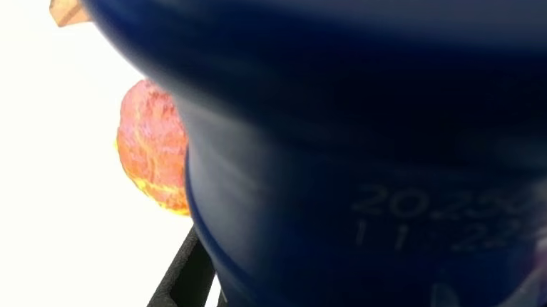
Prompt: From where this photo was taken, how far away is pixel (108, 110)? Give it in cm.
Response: 30.4 cm

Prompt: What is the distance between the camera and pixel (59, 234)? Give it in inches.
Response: 9.6 in

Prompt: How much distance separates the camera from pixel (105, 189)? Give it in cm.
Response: 26.0 cm

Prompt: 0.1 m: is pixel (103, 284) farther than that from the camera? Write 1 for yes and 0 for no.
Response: 1

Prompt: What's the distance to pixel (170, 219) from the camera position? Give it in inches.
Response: 9.5 in

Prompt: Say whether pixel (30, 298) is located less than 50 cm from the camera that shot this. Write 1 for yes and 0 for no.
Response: 1

